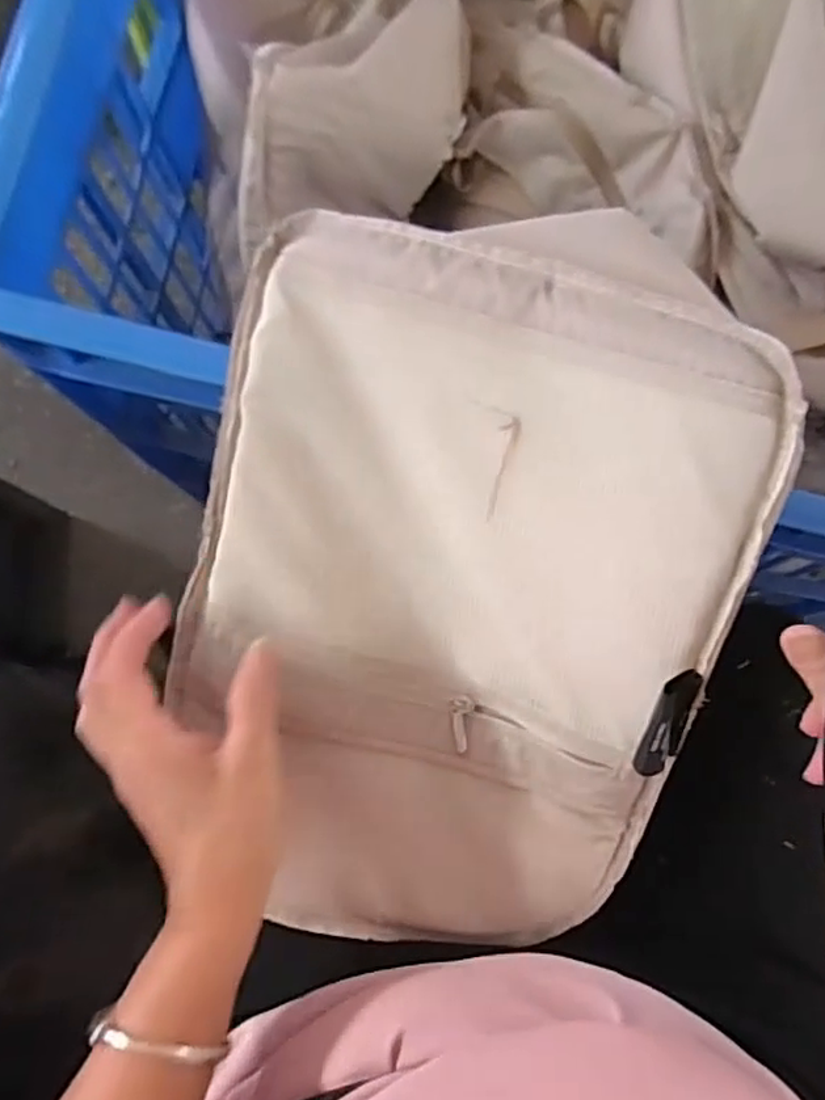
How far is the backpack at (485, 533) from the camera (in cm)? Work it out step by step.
Edges: (499, 223), (499, 943)
Physical size ≈ 38.3 cm
Size in the image = 943 - 223 = 720 px
Focal length ≈ 780 px
Depth = focal length * physical size / size in the image = 780 * 38.3 / 720 = 41.5 cm
